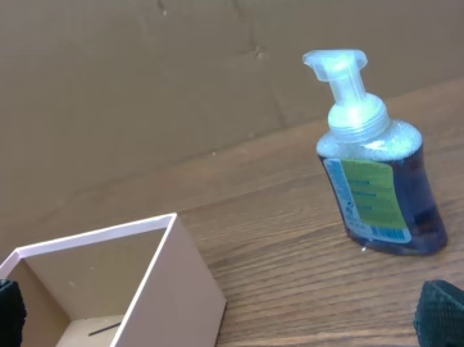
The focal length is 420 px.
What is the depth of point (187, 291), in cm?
32.1
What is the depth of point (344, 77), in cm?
28.7
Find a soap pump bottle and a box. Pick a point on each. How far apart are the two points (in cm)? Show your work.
Soap pump bottle: at (369, 147), depth ≈ 29.8 cm
Box: at (117, 274), depth ≈ 38.1 cm
Offset in the image plane ≈ 23.2 cm
Depth offset = 38.1 - 29.8 = 8.3 cm
Total distance = √(offset in the image plane² + depth offset²) = √(23.2² + 8.3²) = 24.6 cm
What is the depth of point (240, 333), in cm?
33.2
